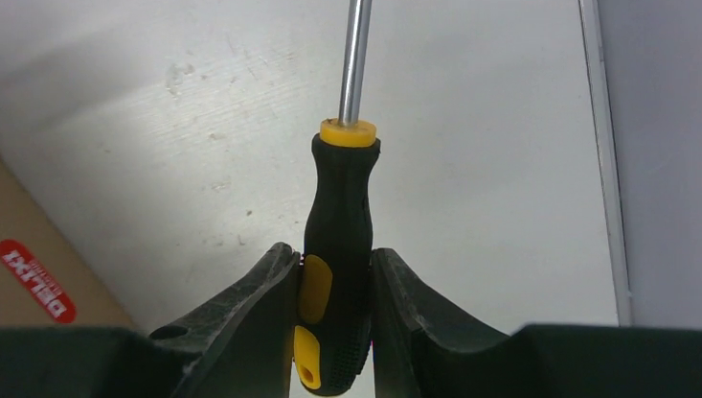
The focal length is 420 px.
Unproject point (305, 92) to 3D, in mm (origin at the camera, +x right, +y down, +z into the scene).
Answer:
(-37, -88, 342)

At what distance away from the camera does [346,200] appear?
118mm

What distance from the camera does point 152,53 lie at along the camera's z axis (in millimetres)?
327

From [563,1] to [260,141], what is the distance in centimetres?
27.0

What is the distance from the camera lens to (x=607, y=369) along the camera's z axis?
3.3cm

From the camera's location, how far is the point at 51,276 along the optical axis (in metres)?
0.32

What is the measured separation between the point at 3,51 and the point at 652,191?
53.3 centimetres

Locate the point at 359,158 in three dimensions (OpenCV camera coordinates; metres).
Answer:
(0.002, -0.011, 0.114)

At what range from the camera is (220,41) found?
327 millimetres

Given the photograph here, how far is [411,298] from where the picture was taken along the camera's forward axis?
89 millimetres

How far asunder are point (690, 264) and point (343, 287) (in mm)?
325

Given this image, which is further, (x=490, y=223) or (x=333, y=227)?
(x=490, y=223)

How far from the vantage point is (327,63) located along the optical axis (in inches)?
13.21

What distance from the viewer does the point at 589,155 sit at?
0.37 meters

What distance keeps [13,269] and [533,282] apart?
0.43m

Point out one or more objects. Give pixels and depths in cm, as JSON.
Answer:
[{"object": "shaft", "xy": [357, 39], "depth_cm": 11.5}, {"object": "red sticker", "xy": [34, 279], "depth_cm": 30.1}]

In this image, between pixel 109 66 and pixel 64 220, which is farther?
pixel 64 220

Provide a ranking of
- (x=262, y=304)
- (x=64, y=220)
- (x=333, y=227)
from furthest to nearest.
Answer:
(x=64, y=220)
(x=333, y=227)
(x=262, y=304)
